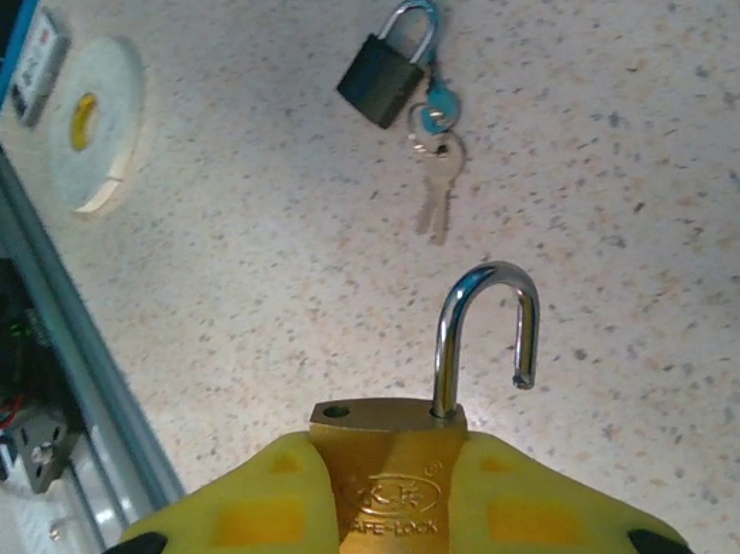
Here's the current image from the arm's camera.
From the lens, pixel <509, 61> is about 0.20 m away.
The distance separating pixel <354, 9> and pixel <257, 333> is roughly 0.16 m.
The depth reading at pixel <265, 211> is 0.27 m.
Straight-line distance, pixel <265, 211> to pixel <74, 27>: 0.30 m.
